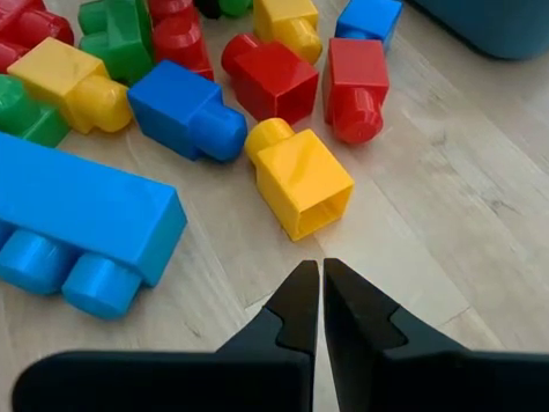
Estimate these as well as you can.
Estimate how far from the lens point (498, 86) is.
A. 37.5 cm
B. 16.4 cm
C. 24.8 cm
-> C. 24.8 cm
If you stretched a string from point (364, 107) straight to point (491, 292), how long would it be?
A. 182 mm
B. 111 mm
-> B. 111 mm
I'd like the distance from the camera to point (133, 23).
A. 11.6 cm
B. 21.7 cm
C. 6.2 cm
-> B. 21.7 cm
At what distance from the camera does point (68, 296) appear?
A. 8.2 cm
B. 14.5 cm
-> B. 14.5 cm
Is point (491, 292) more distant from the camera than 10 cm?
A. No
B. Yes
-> B. Yes
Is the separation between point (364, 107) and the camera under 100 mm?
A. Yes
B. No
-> B. No
